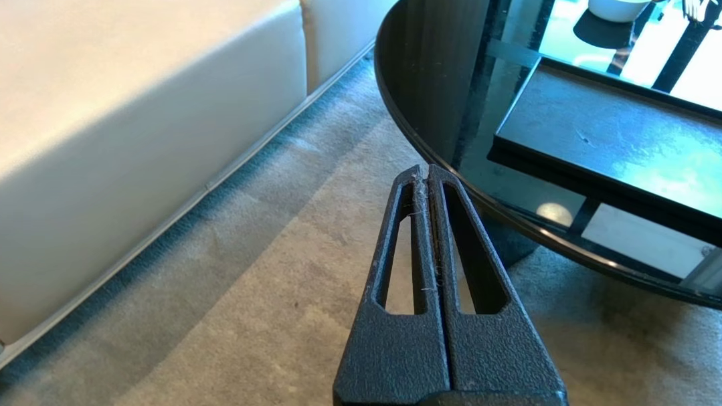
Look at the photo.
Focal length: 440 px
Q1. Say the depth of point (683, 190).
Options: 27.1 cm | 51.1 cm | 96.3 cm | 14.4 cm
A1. 51.1 cm

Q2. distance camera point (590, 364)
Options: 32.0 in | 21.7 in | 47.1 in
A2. 32.0 in

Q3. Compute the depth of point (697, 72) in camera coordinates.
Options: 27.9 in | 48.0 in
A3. 27.9 in

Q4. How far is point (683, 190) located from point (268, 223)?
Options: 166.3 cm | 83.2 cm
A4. 83.2 cm

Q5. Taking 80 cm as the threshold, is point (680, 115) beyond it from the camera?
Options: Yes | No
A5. No

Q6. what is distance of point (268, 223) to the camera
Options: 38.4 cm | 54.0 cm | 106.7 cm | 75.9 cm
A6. 106.7 cm

